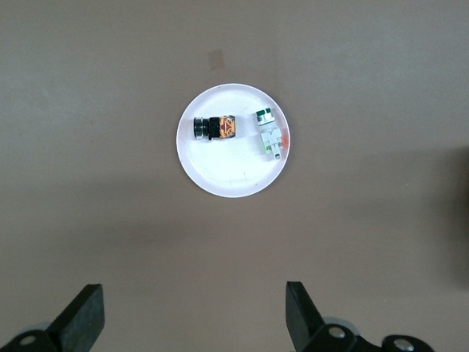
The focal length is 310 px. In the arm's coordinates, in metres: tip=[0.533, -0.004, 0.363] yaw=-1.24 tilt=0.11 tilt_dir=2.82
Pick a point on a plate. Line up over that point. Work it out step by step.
Plate: pixel (234, 167)
Going straight down, the gripper lands at: (225, 171)
Error right in the picture ≈ 0.015 m
Error up in the picture ≈ 0.007 m
Picture right, in the arm's axes = (cos(yaw), sin(yaw)) = (cos(-1.24), sin(-1.24)) = (0.325, -0.946)
Picture up, in the arm's axes = (-sin(yaw), cos(yaw)) = (0.946, 0.325)
Move = error right · picture right + error up · picture up = 0.015 · (0.325, -0.946) + 0.007 · (0.946, 0.325) = (0.011, -0.012) m
New position = tip + move = (0.533, -0.004) + (0.011, -0.012) = (0.544, -0.016) m
Length of the move = √(0.011² + (-0.012)²) = 0.016 m
Already lined up (within 0.02 m)? 0.016 < 0.02, so yes
